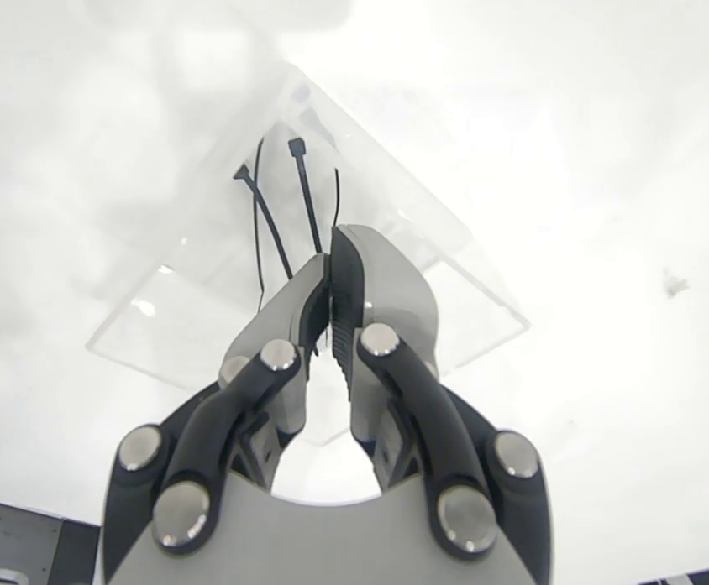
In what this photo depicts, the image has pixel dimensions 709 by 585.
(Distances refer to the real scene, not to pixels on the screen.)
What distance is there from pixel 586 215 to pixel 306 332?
0.370 ft

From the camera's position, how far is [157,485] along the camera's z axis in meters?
0.069

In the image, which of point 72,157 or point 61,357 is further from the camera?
point 61,357

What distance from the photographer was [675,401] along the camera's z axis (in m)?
0.234

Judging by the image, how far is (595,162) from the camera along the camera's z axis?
4.98 inches

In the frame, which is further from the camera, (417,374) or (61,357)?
(61,357)

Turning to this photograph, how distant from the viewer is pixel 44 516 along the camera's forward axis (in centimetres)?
60.8

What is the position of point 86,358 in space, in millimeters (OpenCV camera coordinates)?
(-126, 30, 170)

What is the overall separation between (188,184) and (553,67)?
0.380 feet

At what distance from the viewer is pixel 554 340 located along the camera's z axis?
0.618ft

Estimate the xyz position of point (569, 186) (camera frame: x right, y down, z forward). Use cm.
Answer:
(7.4, -3.8, 13.2)

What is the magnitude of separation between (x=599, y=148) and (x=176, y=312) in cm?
16.8

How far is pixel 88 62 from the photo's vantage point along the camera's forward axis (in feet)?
0.294

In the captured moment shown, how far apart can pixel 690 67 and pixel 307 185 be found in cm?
11.7

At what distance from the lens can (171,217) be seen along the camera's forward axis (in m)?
0.124

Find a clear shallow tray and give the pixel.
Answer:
(464,273)

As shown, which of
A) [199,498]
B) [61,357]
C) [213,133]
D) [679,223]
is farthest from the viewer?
[61,357]

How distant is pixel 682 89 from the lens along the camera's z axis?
0.371ft
